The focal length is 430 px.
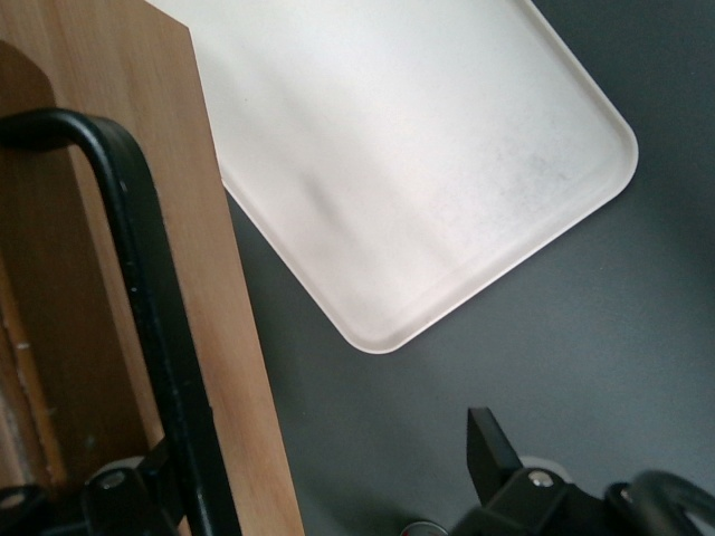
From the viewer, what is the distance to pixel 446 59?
0.33m

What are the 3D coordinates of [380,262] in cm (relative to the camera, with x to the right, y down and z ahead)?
(1.5, -0.5, 36.7)

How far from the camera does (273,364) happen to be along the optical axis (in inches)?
16.13

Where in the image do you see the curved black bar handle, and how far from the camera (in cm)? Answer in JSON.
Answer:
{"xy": [152, 279], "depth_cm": 10.1}

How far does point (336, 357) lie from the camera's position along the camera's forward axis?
39.5 cm

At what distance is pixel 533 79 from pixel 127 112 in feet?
0.92

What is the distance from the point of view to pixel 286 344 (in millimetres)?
403

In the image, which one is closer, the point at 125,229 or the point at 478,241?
the point at 125,229

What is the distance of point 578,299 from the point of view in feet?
1.12

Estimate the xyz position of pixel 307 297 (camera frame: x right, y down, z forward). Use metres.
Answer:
(-0.049, 0.026, 0.389)

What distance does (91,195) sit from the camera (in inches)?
5.17

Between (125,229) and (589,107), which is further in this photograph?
(589,107)

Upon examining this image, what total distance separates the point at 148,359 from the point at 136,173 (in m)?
0.04

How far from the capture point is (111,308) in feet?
0.43

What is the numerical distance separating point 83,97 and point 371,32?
0.842 feet

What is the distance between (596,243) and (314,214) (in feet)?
0.74

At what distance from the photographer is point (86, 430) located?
0.384ft

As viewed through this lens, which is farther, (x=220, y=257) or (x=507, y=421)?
(x=507, y=421)
